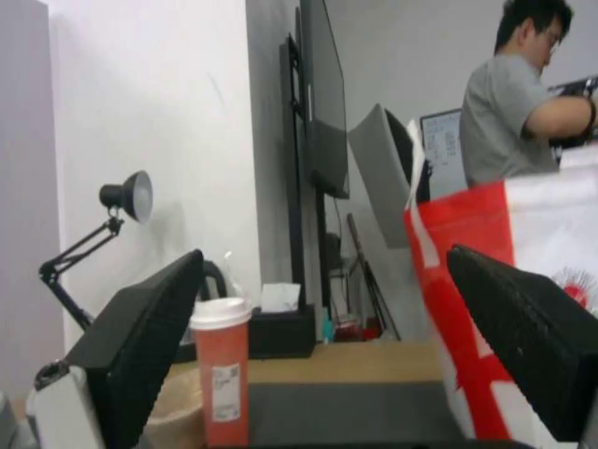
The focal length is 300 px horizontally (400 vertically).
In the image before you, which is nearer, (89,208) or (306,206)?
(89,208)

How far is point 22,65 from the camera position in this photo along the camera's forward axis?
3.745ft

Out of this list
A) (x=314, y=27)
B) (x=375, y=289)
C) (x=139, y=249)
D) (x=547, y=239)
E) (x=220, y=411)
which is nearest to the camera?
(x=547, y=239)

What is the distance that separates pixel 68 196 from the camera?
121.3 centimetres

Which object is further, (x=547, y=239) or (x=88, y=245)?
(x=88, y=245)

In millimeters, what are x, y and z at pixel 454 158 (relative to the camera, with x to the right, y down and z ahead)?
(1368, -439, 2669)

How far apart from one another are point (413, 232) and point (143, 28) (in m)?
1.149

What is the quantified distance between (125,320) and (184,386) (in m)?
0.590

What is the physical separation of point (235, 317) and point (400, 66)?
3.411 metres

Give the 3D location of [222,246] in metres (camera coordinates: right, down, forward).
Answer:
(-0.271, 0.057, 1.048)

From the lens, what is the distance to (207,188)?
1.057 meters

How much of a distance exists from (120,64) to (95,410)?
133.3 centimetres

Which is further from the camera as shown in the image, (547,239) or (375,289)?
(375,289)

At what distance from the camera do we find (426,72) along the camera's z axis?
3232 millimetres

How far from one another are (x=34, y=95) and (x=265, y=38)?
3.009ft

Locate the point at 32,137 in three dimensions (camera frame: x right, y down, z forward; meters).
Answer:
(-1.041, -0.253, 1.166)

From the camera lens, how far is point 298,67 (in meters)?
1.174

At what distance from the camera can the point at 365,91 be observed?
3416mm

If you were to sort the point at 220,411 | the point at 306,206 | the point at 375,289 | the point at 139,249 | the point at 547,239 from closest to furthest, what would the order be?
1. the point at 547,239
2. the point at 220,411
3. the point at 139,249
4. the point at 306,206
5. the point at 375,289

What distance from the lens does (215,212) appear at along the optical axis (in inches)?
41.43

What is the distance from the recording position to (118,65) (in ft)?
3.741

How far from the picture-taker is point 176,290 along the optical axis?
3.88 inches

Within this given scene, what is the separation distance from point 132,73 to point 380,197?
1.516m
